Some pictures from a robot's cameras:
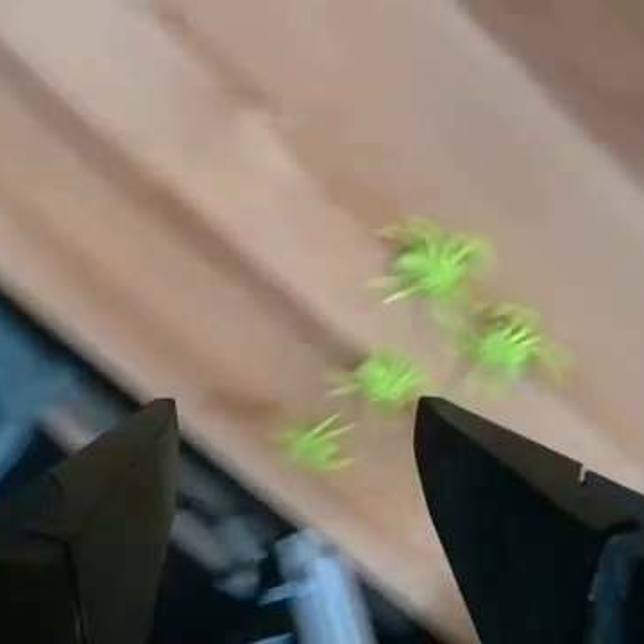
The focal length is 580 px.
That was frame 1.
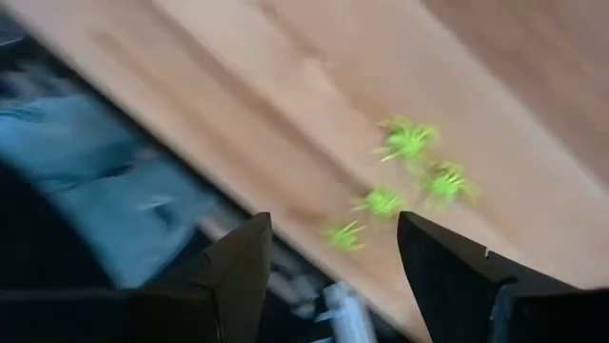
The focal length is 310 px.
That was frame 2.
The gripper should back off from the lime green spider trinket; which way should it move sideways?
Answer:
Left.
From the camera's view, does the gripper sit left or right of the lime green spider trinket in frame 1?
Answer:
Left.
